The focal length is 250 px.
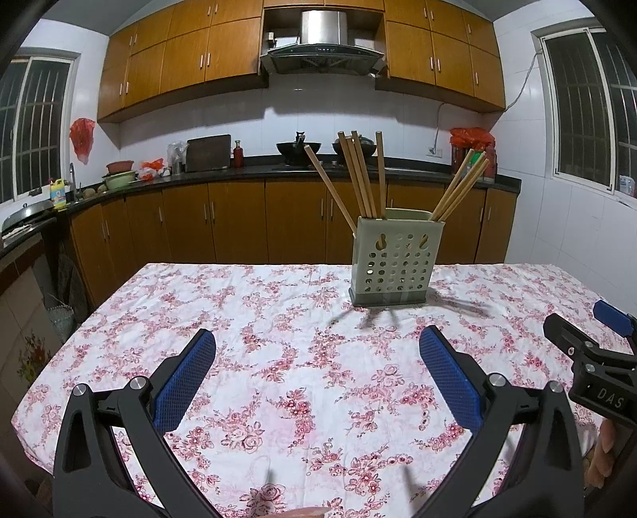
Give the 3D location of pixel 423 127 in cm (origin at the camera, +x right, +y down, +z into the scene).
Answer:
(93.0, -116.1, 180.6)

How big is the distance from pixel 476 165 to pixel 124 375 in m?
0.545

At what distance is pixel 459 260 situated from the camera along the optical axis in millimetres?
1674

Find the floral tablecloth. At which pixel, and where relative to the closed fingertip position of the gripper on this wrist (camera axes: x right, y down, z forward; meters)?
(279, 319), offset (-0.056, 0.054, 0.222)

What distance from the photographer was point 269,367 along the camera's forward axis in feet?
0.865

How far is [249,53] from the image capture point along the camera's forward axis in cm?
124.0

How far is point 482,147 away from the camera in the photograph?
161.2 centimetres

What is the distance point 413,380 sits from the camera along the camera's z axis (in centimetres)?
24.2

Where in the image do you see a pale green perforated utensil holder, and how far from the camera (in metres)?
(394, 263), 0.361 metres

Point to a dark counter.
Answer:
(239, 167)

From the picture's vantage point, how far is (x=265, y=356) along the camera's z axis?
0.925 ft

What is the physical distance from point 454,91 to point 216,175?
1886mm

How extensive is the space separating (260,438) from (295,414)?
0.143 ft

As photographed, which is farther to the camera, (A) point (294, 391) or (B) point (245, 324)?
(B) point (245, 324)

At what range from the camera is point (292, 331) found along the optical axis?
32.8cm

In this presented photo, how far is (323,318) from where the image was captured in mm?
356

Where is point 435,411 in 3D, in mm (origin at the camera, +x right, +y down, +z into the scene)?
(123, 159, 198)

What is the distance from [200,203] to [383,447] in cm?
163.3

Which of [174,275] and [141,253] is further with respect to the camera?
[141,253]

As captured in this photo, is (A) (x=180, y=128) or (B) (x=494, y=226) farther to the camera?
(A) (x=180, y=128)
